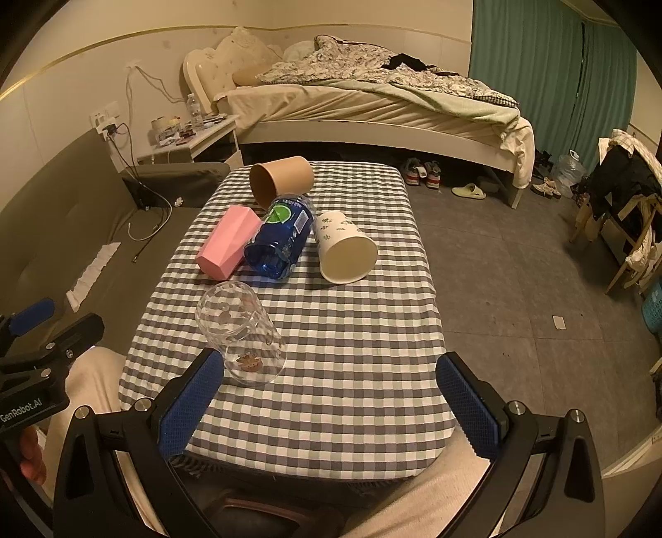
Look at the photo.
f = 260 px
Q1. The surface at (x=193, y=226) closer than 26 inches to the lens? Reply YES or NO.
A1. YES

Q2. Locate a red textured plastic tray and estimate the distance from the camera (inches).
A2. This photo doesn't show any red textured plastic tray.

Q3. Distance of the checked table @ (x=352, y=352) from camera < 20 inches? Reply YES or NO.
A3. YES

